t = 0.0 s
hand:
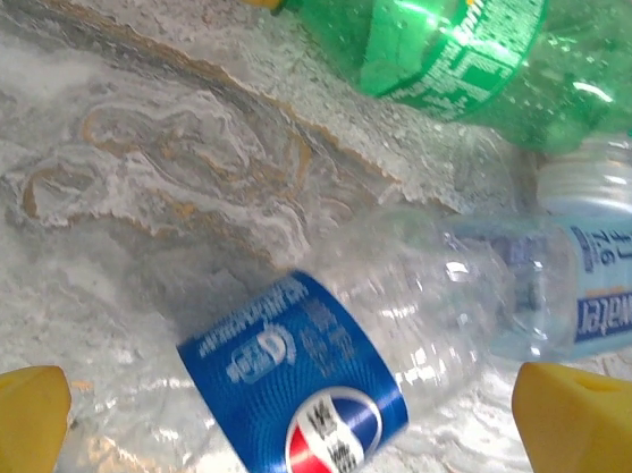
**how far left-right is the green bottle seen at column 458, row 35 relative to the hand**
Just about 5.0 cm right.

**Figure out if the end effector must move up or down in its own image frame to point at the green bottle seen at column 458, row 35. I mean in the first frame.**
Up, in the camera frame.

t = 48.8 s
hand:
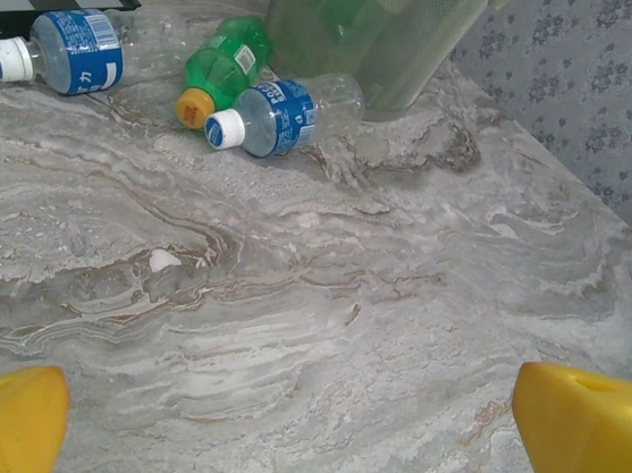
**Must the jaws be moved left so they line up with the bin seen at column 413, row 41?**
No

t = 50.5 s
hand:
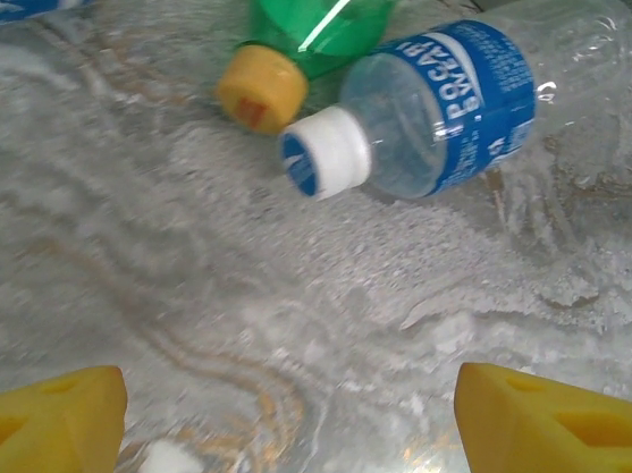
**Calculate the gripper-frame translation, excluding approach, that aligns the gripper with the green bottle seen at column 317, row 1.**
Just 1.0 cm right and 7.5 cm up.

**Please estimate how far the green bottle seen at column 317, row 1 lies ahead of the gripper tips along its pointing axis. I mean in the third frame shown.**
Roughly 10.9 cm.

